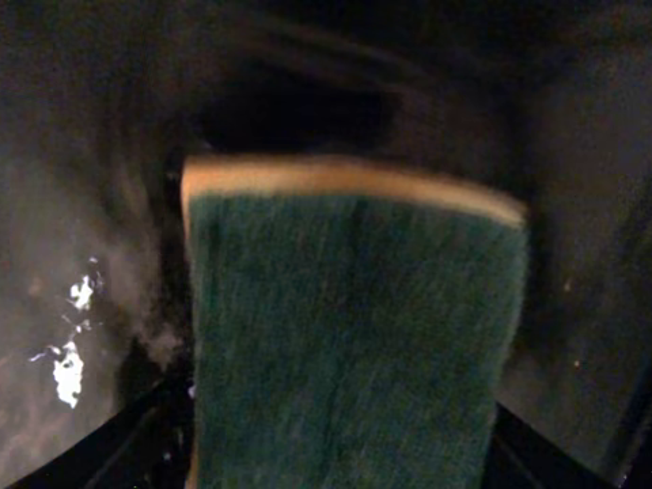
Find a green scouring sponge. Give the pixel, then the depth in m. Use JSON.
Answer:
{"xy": [348, 355], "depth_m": 0.068}

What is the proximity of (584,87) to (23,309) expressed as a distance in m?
0.118

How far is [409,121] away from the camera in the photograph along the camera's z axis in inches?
3.33

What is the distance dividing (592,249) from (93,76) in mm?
104

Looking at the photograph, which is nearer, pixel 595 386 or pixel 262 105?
pixel 262 105

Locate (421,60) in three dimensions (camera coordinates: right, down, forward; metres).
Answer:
(0.018, -0.034, 0.082)

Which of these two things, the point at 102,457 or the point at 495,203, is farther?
the point at 495,203

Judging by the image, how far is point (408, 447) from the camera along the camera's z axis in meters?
0.068

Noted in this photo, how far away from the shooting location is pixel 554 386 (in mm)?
101

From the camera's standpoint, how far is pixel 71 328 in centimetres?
8.7

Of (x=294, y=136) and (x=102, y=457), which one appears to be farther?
(x=294, y=136)

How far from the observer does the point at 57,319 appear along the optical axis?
0.284ft

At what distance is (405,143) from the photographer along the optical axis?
0.280ft

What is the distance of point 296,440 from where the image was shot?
69mm

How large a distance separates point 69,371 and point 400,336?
69 millimetres

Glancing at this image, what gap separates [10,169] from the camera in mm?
79

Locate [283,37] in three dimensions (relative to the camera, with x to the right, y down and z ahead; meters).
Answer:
(-0.008, -0.037, 0.079)
